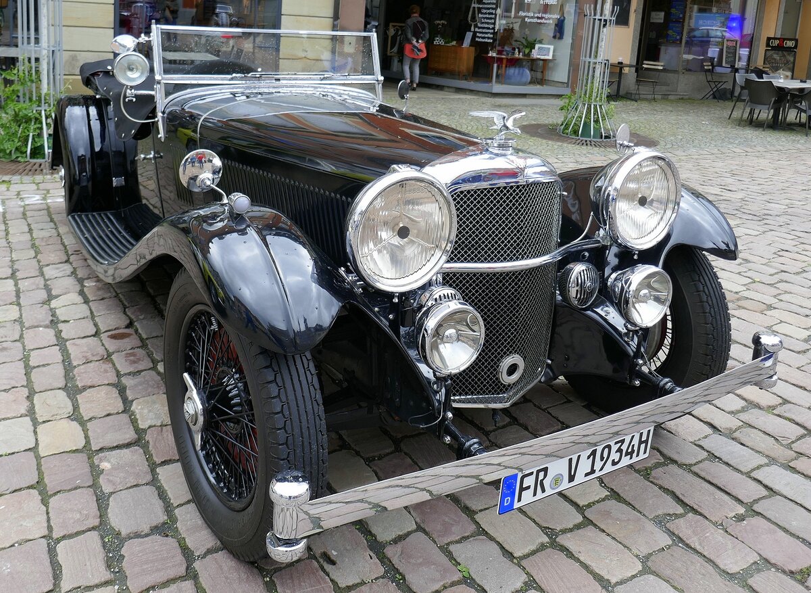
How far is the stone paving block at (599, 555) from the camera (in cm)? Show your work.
Edge pixels: (572, 532), (631, 576)
True size ~ 22.1 cm
Apparent size = sqrt((631 - 572)**2 + (576 - 532)**2) = 74 px
Focal length ~ 750 px
Distance = focal length * true size / apparent size = 750 * 22.1 / 74 = 224.0 cm
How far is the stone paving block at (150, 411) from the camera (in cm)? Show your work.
Edge pixels: (131, 410), (166, 404)
True size ~ 13.7 cm
Apparent size = sqrt((166 - 131)**2 + (410 - 404)**2) = 36 px
Distance = focal length * true size / apparent size = 750 * 13.7 / 36 = 285.4 cm
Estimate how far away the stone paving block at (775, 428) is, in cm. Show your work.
Edge pixels: (742, 412), (796, 439)
True size ~ 24.4 cm
Apparent size = sqrt((796 - 742)**2 + (439 - 412)**2) = 60 px
Distance = focal length * true size / apparent size = 750 * 24.4 / 60 = 305.0 cm
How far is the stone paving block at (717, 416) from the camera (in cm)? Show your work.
Edge pixels: (699, 408), (736, 429)
True size ~ 17.6 cm
Apparent size = sqrt((736 - 699)**2 + (429 - 408)**2) = 43 px
Distance = focal length * true size / apparent size = 750 * 17.6 / 43 = 307.0 cm
